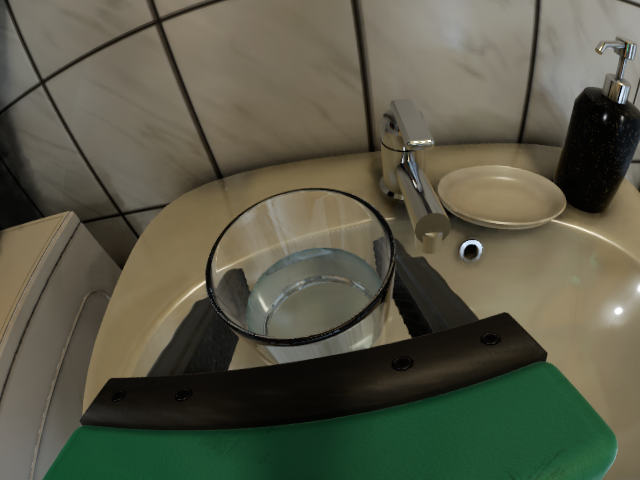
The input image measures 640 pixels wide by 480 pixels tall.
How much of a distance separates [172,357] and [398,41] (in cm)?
33.0

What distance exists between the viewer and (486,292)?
0.321m

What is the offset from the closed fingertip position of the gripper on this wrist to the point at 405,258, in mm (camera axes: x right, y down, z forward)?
(43, -11, -41)

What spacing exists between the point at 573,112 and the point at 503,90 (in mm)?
98

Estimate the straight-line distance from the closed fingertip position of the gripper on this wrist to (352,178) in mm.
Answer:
197

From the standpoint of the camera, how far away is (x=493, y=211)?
28.6 centimetres

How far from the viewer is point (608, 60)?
25.3 centimetres

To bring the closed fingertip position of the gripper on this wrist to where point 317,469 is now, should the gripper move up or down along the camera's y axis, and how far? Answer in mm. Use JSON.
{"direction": "down", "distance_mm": 17}

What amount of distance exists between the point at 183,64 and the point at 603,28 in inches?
19.38

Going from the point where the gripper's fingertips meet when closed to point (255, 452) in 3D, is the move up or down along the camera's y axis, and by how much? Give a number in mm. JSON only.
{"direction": "down", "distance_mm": 18}

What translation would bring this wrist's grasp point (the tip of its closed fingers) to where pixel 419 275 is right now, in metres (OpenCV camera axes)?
(0.044, -0.005, -0.060)

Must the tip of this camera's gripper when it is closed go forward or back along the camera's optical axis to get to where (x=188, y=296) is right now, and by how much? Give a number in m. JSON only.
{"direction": "forward", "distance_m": 0.105}

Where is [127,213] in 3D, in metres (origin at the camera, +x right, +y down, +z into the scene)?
(-0.312, -0.043, 0.470)

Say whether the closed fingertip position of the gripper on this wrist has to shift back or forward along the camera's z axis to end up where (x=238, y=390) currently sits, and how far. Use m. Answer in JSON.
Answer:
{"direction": "back", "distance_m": 0.118}

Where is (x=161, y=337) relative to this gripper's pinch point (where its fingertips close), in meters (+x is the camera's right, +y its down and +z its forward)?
(-0.141, 0.071, 0.085)

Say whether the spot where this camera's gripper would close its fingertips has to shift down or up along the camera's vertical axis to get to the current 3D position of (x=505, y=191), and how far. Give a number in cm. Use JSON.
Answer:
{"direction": "up", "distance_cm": 6.9}

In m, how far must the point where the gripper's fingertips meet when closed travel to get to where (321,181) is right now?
0.196

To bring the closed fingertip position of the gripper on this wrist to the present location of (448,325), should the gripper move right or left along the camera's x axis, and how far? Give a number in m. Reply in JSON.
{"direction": "right", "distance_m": 0.042}

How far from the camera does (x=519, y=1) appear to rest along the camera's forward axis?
0.232 m

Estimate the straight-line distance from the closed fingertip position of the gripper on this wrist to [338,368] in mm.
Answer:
117
